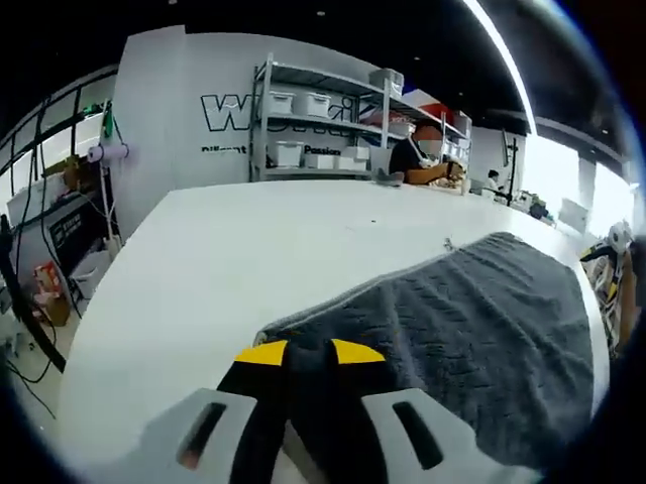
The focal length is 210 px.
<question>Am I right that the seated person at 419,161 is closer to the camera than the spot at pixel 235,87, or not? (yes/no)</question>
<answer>Yes</answer>
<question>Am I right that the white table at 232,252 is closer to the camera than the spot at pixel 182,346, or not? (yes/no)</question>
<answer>No</answer>
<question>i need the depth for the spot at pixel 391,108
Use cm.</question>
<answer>Its depth is about 273.2 centimeters.</answer>
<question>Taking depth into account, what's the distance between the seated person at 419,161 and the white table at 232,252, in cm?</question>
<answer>My estimate is 144.4 centimeters.</answer>
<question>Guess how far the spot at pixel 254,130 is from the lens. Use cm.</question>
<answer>It's 211.0 centimeters away.</answer>
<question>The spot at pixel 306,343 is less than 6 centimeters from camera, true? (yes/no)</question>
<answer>No</answer>
